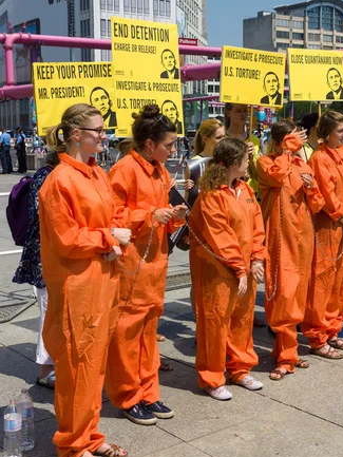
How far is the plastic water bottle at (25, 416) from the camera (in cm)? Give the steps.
Edges: (23, 389), (29, 451)
Physical size ≈ 35.4 cm
Apparent size = √((29 - 23)² + (451 - 389)²) = 62 px
Focal length ≈ 680 px
Depth = focal length · physical size / apparent size = 680 · 35.4 / 62 = 388.3 cm
